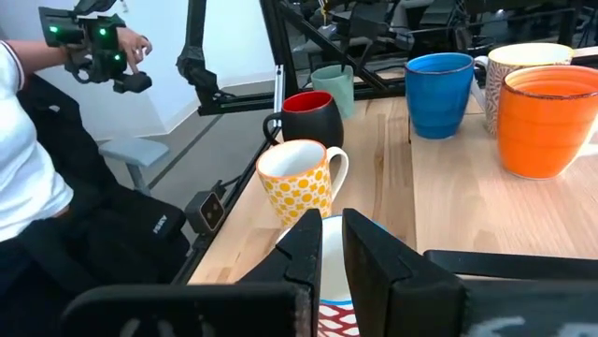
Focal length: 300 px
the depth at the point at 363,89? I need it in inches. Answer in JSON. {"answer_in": 29.9}
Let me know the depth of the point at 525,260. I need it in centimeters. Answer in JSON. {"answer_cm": 11.5}
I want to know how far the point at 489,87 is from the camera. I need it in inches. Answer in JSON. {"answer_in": 15.8}
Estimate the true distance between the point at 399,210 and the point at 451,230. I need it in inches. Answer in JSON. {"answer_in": 4.1}
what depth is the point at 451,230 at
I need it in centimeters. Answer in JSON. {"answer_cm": 30.6}
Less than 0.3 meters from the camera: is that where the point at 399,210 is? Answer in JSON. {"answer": false}
